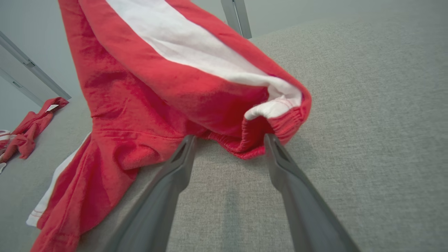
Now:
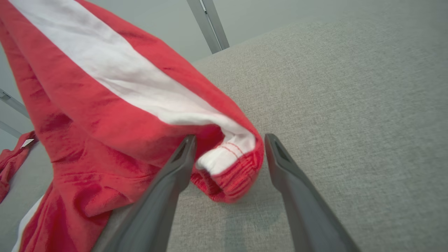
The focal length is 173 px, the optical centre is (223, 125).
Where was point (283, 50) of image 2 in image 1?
[311, 43]
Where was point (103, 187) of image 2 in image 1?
[138, 145]
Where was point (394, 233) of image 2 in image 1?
[403, 204]
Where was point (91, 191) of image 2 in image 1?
[127, 147]
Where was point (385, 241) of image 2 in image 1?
[394, 210]
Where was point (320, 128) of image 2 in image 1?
[343, 114]
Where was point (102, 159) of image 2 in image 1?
[141, 119]
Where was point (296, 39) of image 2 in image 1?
[325, 34]
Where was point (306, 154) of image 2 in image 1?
[328, 135]
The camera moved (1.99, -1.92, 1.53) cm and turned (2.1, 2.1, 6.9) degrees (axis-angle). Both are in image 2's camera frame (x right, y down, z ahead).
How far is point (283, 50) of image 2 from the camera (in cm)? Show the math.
Match in image 1: (311, 43)
Lens distortion: small
With the camera's turn undone = (311, 43) rotated by (-2.1, -2.1, -6.9) degrees = (292, 43)
Disparity in x = 292 − 283 = 9 px, too small to triangulate
Depth ≈ 24.2 cm
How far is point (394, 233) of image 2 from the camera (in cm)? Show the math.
Match in image 1: (403, 204)
Lens distortion: too large to triangulate
Depth ≈ 8.8 cm
